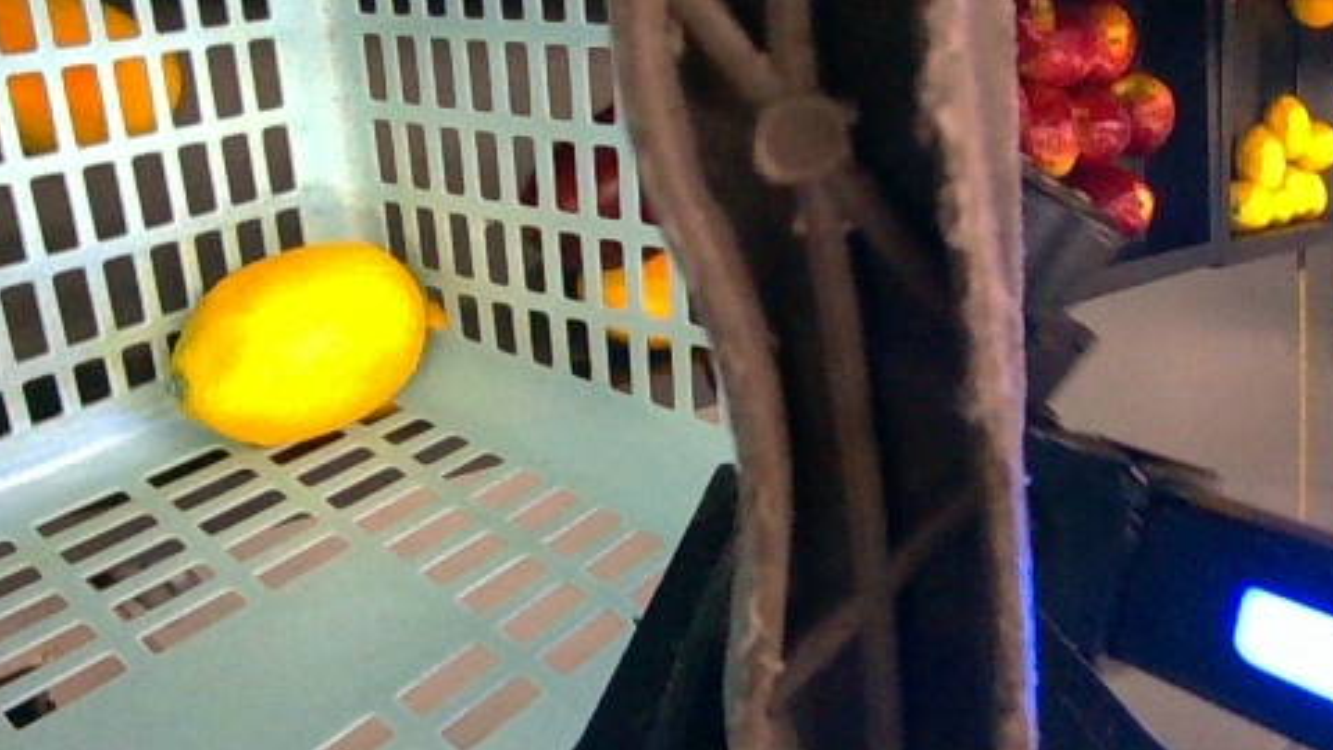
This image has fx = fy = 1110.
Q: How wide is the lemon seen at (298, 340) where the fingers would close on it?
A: 7.5 cm
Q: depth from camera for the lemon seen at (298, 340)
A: 32.1 cm
